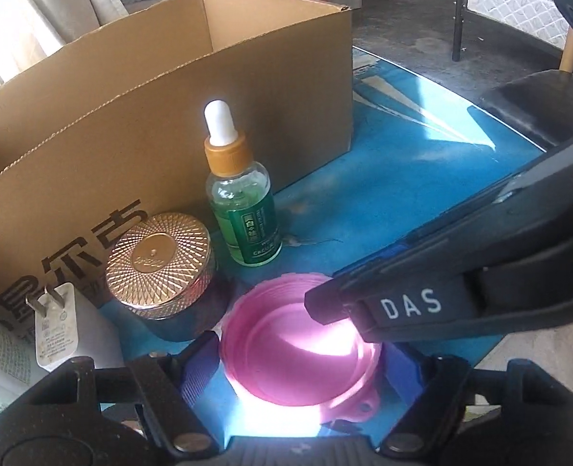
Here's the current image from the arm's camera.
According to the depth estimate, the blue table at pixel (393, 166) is 26.3 centimetres from the camera.
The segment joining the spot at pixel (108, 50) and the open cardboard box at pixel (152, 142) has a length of 22.1 centimetres.
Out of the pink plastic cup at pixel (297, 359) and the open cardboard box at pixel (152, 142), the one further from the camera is the open cardboard box.
